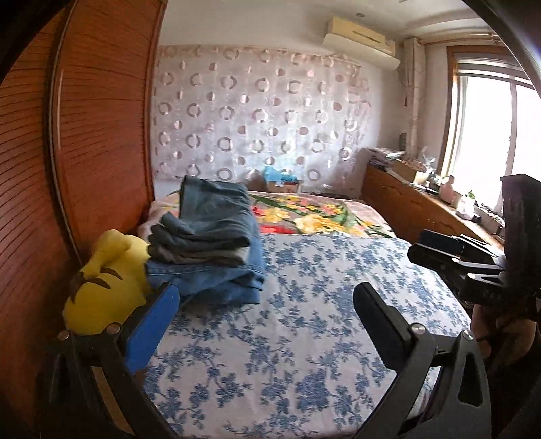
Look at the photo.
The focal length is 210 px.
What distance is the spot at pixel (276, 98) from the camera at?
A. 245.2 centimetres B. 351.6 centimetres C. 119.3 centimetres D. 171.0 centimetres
D.
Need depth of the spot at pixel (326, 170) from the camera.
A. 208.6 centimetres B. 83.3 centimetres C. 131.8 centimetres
A.
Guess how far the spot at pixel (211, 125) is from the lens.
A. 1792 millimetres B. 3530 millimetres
A.
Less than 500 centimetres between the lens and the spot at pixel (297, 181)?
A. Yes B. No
A.
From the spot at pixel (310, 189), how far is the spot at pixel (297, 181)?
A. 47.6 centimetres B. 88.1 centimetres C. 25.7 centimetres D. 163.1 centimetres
C.
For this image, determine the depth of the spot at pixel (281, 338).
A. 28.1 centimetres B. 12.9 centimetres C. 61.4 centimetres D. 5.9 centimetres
A.
